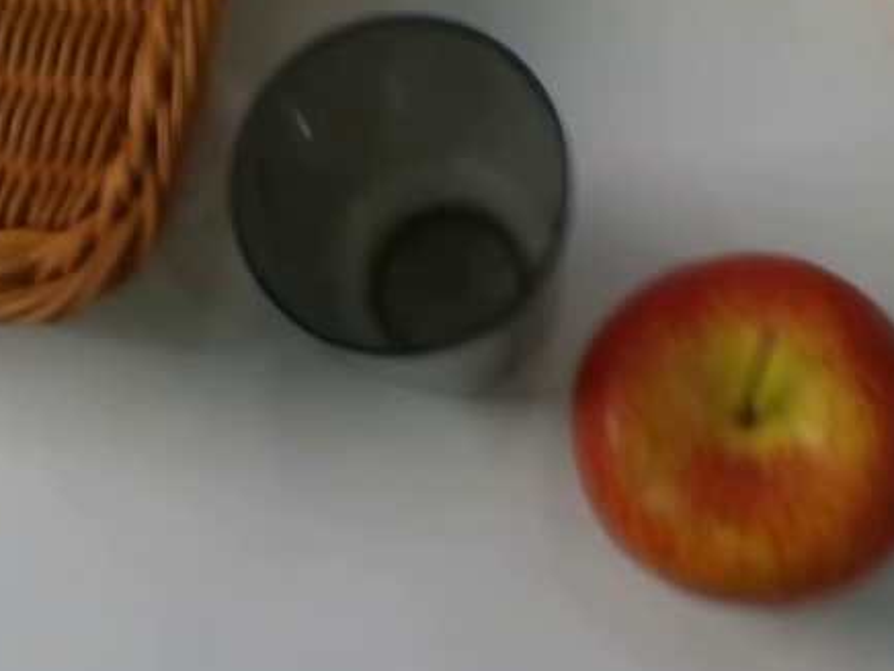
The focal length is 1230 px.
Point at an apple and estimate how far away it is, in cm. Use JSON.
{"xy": [757, 431], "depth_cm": 26.2}
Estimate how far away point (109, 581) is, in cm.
34.3
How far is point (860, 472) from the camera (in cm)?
25.3
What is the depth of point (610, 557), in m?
0.326
